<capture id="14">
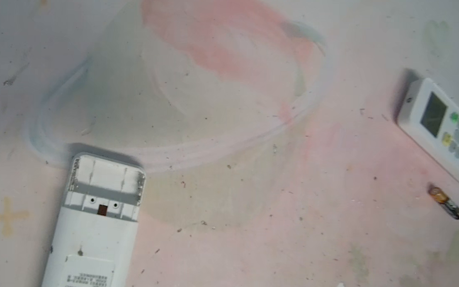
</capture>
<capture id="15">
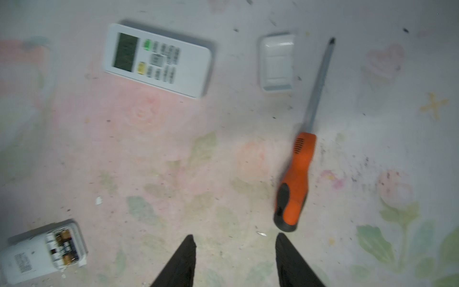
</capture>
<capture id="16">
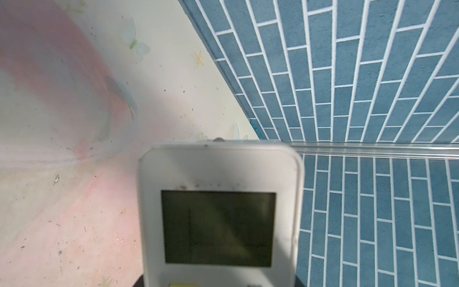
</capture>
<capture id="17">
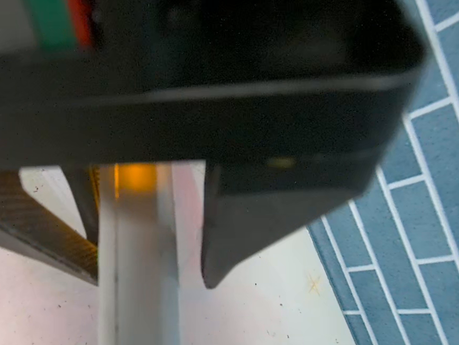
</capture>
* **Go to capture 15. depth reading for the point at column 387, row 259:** 7.3 inches
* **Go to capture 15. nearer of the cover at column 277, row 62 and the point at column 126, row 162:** the cover at column 277, row 62
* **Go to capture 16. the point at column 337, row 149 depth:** 29.6 inches
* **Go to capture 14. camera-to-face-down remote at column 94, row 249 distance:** 6.6 inches
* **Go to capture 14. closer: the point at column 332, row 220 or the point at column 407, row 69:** the point at column 332, row 220
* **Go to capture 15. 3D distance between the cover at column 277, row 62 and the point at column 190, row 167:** 6.2 inches
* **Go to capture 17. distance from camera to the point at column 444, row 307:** 18.9 inches
